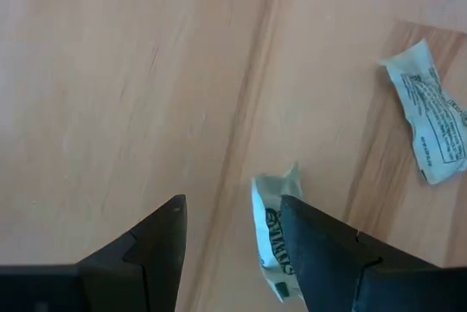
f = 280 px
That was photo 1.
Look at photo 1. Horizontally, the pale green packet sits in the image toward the right.
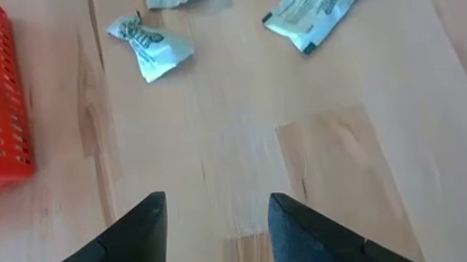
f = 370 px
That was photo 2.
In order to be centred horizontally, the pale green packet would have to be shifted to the right.
